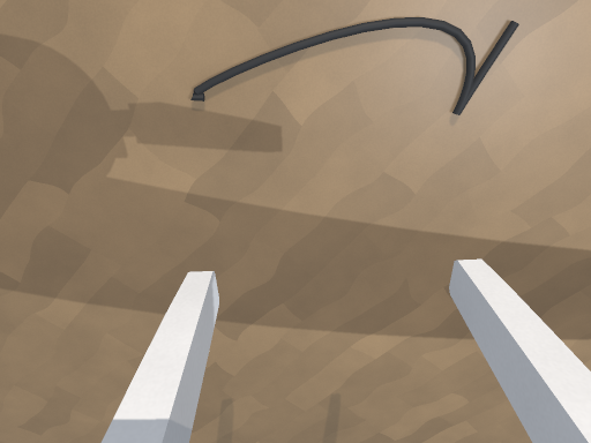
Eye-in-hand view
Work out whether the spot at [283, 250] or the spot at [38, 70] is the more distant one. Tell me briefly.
Farther: the spot at [283, 250]
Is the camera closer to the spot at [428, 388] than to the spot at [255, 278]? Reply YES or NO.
NO
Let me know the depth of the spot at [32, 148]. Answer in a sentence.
Its depth is about 19.3 cm.
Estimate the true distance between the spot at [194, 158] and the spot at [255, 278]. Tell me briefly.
Close to 8.4 cm.
